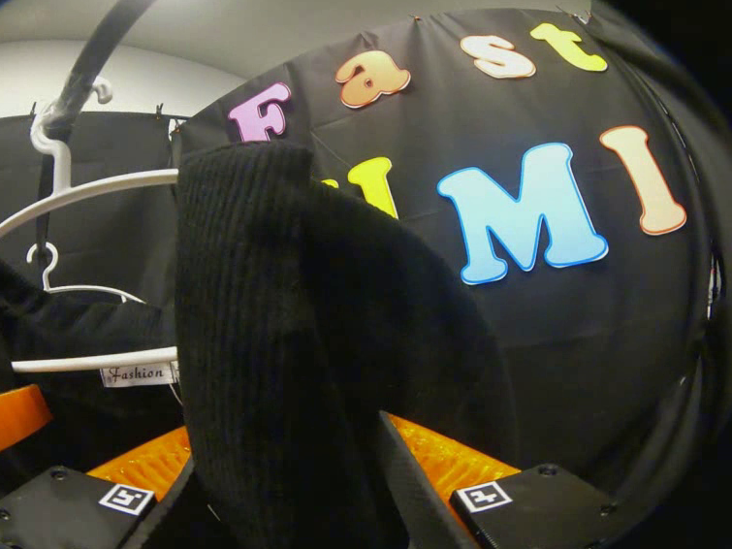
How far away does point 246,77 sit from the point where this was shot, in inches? The camera is 85.5 in from point 246,77.
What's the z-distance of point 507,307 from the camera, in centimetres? It's 61.1 cm away.
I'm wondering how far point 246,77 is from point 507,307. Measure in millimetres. Close to 2983 mm.
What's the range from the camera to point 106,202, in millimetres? I'd estimate 749 mm.
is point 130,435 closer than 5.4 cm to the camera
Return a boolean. false
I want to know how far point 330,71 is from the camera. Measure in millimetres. Its depth is about 802 mm.
